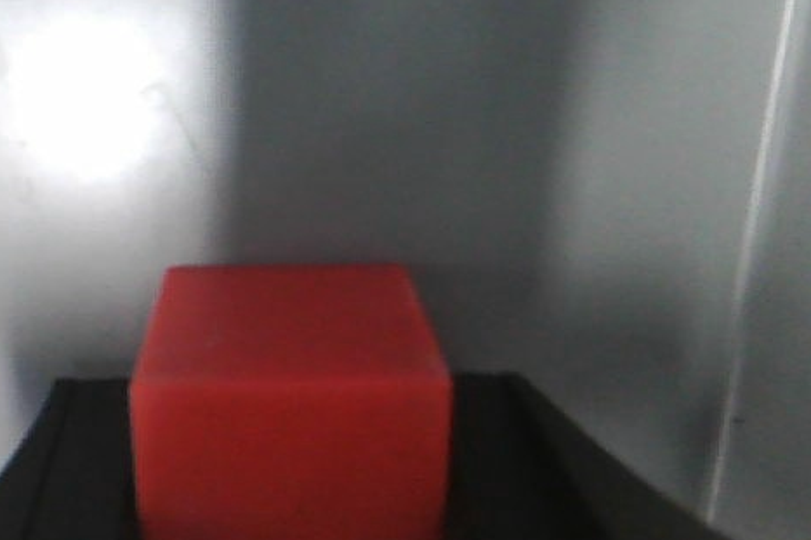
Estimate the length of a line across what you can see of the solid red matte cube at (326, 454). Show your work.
True span ≈ 3.3 cm
Edges: (136, 457), (447, 453)
Apparent span = √((447 − 136)² + (457 − 453)²) = 311 px
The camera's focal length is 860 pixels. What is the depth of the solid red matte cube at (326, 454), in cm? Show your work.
Depth = focal length × true span ÷ apparent span = 860 × 3.3 ÷ 311 = 9.1 cm
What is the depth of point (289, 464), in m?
0.09
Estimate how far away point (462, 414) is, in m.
0.11
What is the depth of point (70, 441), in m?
0.10
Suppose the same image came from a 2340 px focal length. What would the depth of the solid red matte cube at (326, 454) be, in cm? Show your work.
Depth = focal length × true span ÷ apparent span = 2340 × 3.3 ÷ 311 = 24.8 cm
